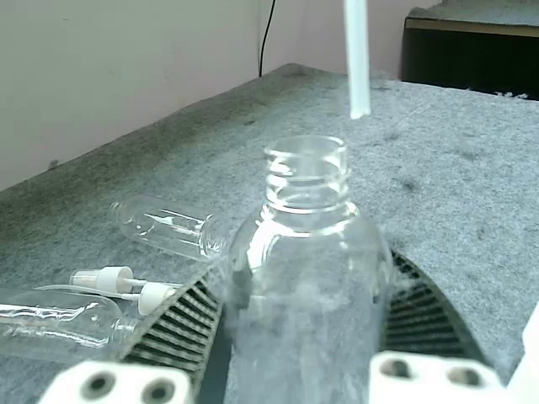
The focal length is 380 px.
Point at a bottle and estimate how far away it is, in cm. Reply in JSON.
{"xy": [339, 290], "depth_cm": 10.5}
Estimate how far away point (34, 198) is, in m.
0.42
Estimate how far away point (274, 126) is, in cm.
53.9
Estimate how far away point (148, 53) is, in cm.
51.8
